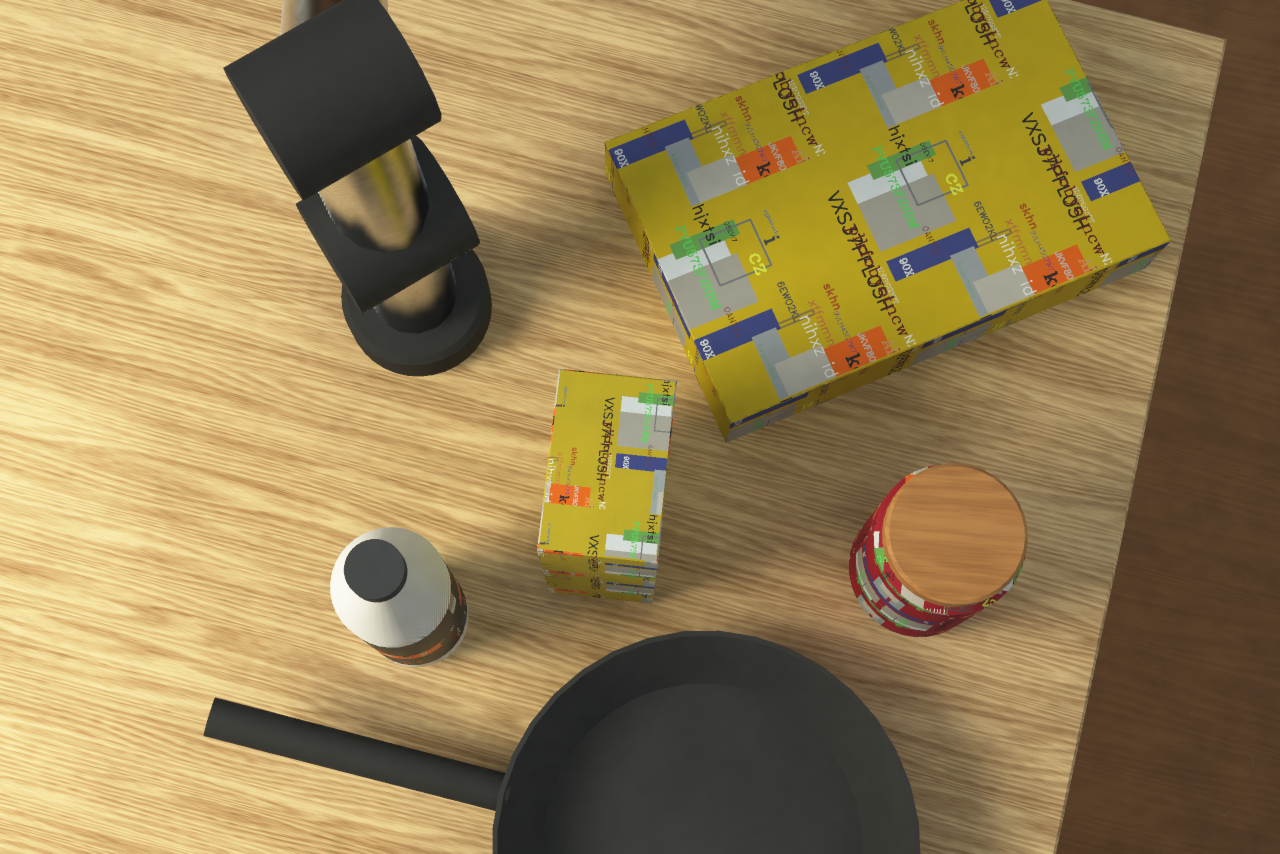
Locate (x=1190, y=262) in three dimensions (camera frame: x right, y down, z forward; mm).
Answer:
(573, -171, 1856)

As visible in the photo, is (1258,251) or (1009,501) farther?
(1258,251)

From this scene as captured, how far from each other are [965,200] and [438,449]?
35.3cm

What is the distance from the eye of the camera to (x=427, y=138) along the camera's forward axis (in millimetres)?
1137

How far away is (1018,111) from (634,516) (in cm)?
37.4

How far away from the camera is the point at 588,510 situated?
91.6cm

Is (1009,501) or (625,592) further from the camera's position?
(625,592)

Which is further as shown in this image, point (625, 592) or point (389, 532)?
point (625, 592)

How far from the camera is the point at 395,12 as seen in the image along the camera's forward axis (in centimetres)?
115.6

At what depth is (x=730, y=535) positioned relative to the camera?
1.082 meters

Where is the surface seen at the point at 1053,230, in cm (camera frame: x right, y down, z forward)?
(24.8, -11.8, 106.9)

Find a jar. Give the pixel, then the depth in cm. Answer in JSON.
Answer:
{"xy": [938, 550], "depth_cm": 94.3}

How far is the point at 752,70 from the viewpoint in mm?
1149

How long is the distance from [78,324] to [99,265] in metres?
0.040

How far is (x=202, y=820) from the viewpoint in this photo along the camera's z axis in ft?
3.416

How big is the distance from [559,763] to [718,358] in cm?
25.5

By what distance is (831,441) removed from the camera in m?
1.095

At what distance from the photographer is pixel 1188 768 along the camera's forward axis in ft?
5.712
